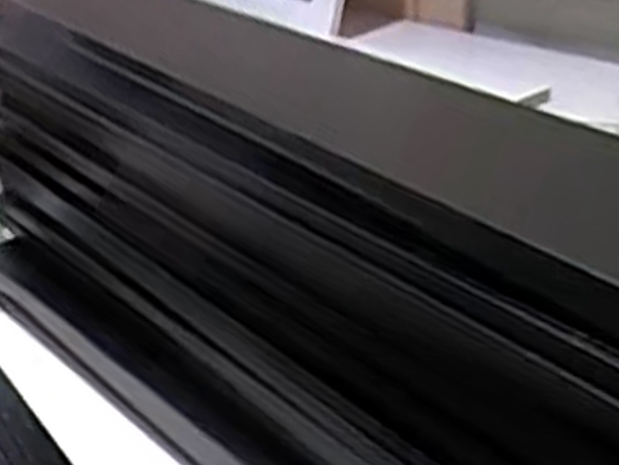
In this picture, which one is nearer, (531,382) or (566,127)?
(531,382)

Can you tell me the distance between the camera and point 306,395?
52.8 cm

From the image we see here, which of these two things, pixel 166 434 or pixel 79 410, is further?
pixel 79 410

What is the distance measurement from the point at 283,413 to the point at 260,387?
21 millimetres

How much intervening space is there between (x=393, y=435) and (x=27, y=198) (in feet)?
1.443

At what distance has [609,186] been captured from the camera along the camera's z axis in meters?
0.481

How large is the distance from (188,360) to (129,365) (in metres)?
0.081

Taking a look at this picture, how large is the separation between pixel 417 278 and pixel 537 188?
14.1 cm

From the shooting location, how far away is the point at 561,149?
0.488 meters

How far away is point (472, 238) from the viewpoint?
39.6 cm

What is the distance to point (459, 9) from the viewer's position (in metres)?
1.430

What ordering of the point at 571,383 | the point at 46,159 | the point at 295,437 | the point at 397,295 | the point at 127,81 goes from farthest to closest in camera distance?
the point at 46,159
the point at 127,81
the point at 295,437
the point at 397,295
the point at 571,383

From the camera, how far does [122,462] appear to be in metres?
0.731

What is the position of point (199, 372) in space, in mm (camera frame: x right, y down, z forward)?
(-67, 85, 625)

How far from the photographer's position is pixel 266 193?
49.8 centimetres

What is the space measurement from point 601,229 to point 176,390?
11.18 inches

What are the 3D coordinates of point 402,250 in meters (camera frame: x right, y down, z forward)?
(0.037, 0.007, 0.421)

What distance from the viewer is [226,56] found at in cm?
72.8

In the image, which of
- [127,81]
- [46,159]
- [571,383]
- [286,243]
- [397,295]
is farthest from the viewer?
[46,159]

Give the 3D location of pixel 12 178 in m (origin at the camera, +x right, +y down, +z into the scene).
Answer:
(-0.238, -0.044, 0.823)

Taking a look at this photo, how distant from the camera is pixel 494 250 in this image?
0.388 m

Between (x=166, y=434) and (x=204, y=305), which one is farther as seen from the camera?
(x=166, y=434)

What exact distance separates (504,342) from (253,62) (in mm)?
366
